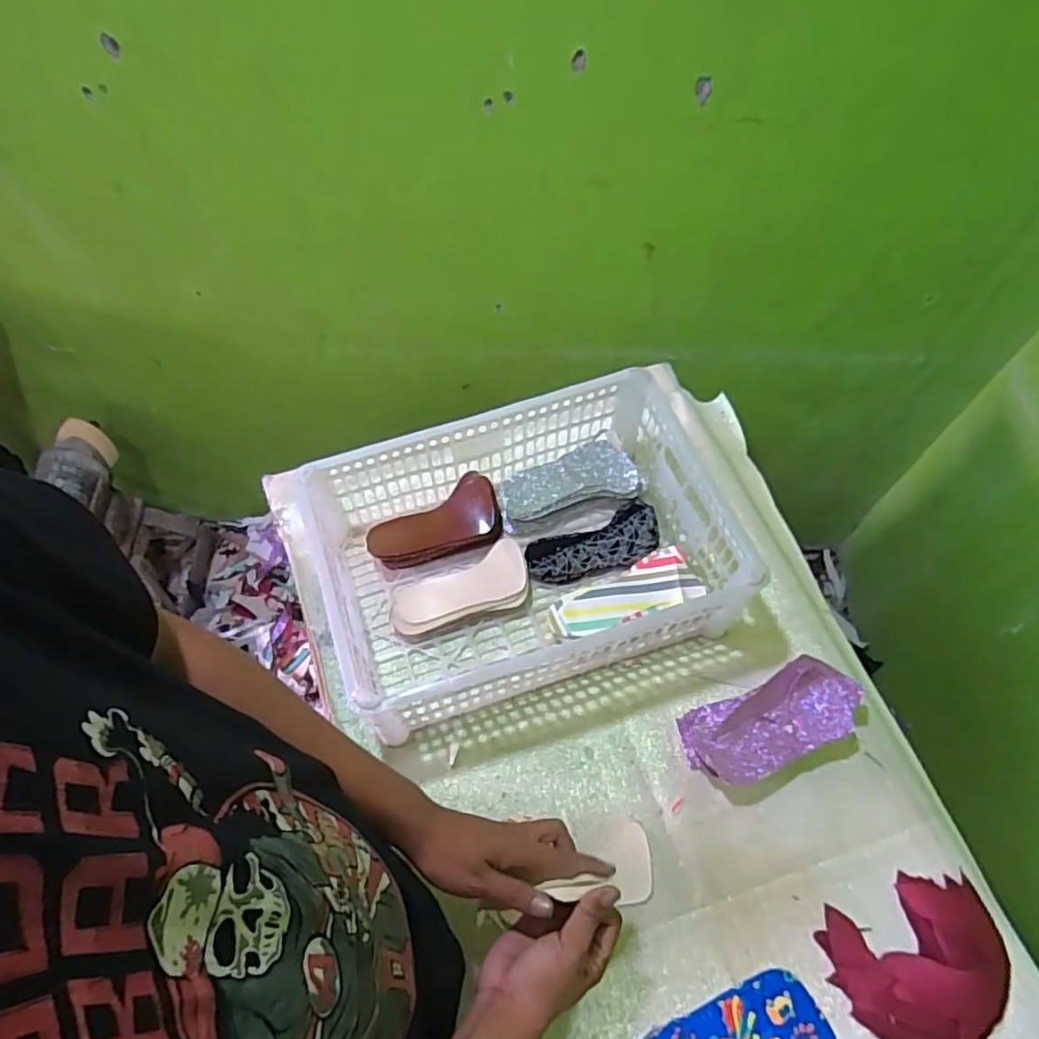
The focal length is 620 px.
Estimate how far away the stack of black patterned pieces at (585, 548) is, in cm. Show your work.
Edges: (529, 576), (657, 523)
Physical size: about 17.6 cm
Apparent size = sqrt((657 - 529)^2 + (576 - 523)^2) = 139 px
Depth = focal length * physical size / apparent size = 620 * 17.6 / 139 = 78.5 cm
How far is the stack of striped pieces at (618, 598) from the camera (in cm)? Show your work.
Edges: (553, 622), (689, 569)
Physical size: about 17.6 cm
Apparent size = sqrt((689 - 553)^2 + (622 - 569)^2) = 146 px
Depth = focal length * physical size / apparent size = 620 * 17.6 / 146 = 74.7 cm
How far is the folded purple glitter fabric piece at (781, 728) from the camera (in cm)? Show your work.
Edges: (689, 765), (857, 683)
Physical size: about 20.3 cm
Apparent size = sqrt((857 - 689)^2 + (765 - 683)^2) = 187 px
Depth = focal length * physical size / apparent size = 620 * 20.3 / 187 = 67.3 cm
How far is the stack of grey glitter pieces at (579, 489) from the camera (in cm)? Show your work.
Edges: (504, 525), (637, 466)
Physical size: about 18.9 cm
Apparent size = sqrt((637 - 504)^2 + (525 - 466)^2) = 145 px
Depth = focal length * physical size / apparent size = 620 * 18.9 / 145 = 80.8 cm
